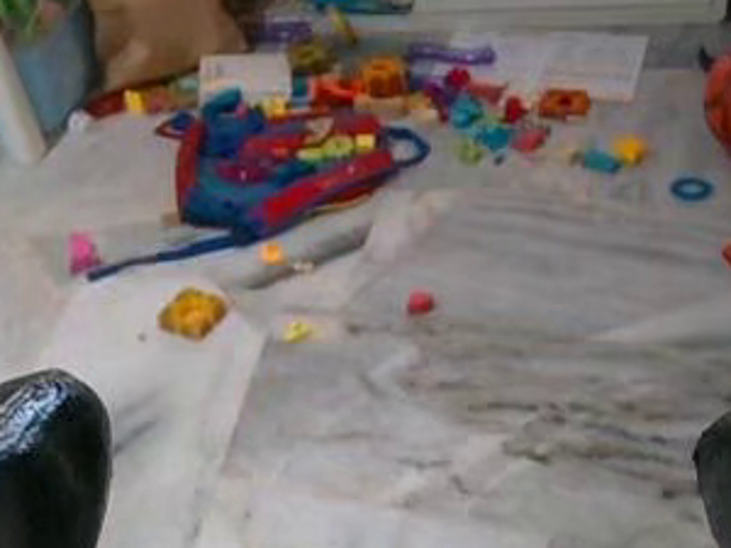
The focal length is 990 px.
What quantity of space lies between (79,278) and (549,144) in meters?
0.754

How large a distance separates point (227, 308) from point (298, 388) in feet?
0.653

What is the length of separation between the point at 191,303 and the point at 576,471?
0.565m

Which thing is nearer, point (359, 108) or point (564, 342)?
point (564, 342)

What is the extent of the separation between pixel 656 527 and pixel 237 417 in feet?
1.619

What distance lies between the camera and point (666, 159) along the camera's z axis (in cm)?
153.1

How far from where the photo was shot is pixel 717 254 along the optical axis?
4.409 feet

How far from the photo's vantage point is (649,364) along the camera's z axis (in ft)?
3.916

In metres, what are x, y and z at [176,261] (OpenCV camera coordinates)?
(-0.279, -0.016, 1.447)

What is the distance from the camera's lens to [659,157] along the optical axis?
1539 millimetres

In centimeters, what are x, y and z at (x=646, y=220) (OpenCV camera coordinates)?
(39.0, -7.1, 141.6)

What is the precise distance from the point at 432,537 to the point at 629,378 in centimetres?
32.3

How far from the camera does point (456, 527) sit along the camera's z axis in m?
1.025

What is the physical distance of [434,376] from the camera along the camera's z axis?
120.8 centimetres

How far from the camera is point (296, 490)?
3.554 ft

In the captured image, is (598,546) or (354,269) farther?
(354,269)

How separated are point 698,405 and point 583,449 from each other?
14.8 cm

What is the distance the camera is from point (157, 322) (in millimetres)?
1340

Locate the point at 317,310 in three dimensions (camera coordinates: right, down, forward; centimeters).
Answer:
(-6.6, 5.2, 133.0)

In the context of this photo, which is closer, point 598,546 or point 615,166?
point 598,546

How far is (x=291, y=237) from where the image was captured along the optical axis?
146.8 centimetres
